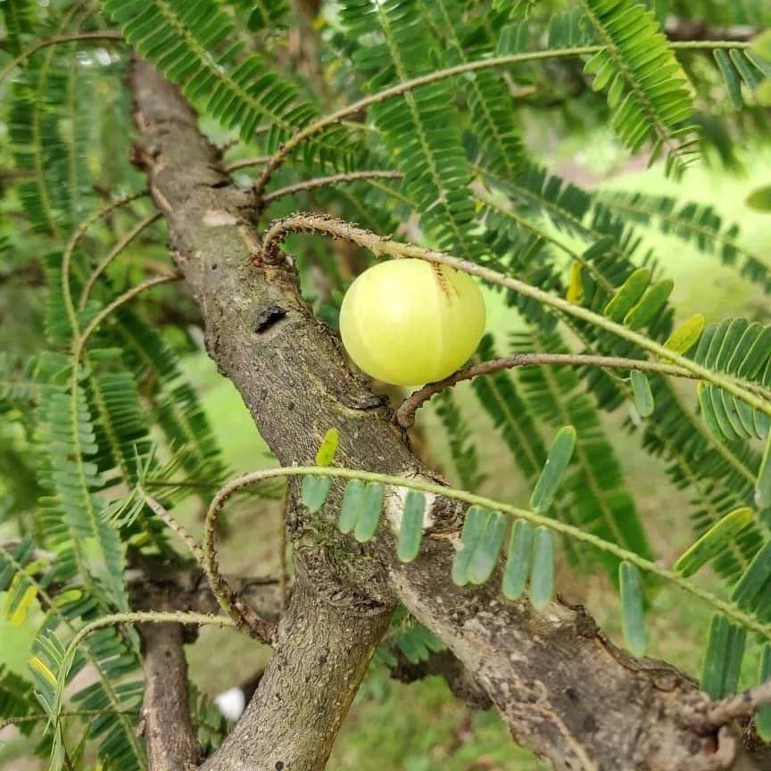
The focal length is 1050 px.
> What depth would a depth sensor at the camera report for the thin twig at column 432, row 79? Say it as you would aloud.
twenty-five centimetres
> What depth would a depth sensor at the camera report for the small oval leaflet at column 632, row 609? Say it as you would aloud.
eighteen centimetres
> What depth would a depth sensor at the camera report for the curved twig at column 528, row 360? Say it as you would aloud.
twenty-one centimetres
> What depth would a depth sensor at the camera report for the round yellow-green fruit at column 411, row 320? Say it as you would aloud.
twenty-one centimetres
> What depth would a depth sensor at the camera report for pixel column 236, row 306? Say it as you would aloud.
twenty-six centimetres
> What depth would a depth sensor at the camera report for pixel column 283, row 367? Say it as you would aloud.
twenty-four centimetres
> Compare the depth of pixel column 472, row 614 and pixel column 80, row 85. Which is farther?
pixel column 80, row 85
